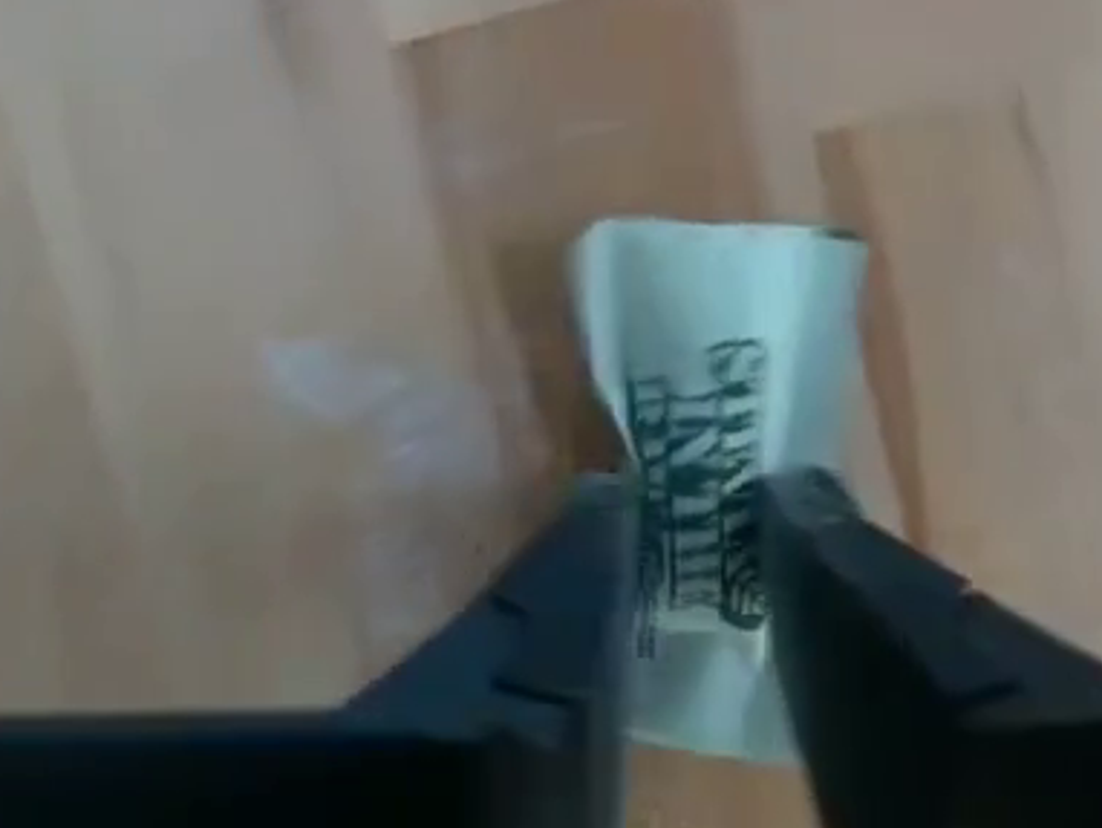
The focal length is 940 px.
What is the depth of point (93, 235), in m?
0.098
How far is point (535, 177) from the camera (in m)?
0.099
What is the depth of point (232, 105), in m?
0.097
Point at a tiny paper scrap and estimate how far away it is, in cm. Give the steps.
Position in the image: (713, 301)
Endpoints: (698, 751), (721, 227)
Apparent size = √((721 − 698)² + (751 − 227)²) = 525 px
Real size ≈ 5.3 cm
Distance from the camera = focal length × real size ÷ apparent size = 940 × 5.3 ÷ 525 = 9.5 cm
